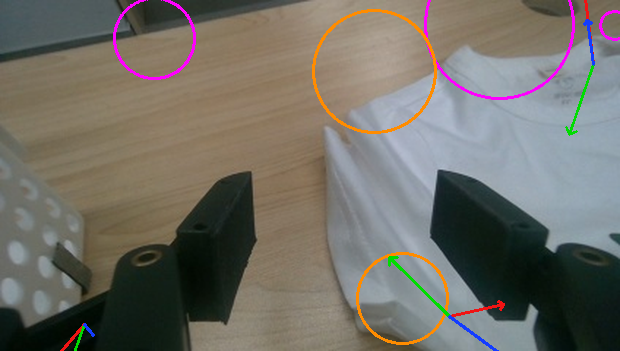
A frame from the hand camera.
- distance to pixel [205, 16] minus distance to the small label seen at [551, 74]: 1067 mm
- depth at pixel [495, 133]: 202 mm
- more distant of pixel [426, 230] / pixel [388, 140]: pixel [388, 140]
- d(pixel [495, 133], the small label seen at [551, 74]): 85 mm
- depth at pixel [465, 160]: 191 mm
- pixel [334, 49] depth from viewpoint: 254 mm
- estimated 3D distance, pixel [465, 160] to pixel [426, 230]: 56 mm
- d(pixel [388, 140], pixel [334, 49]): 103 mm
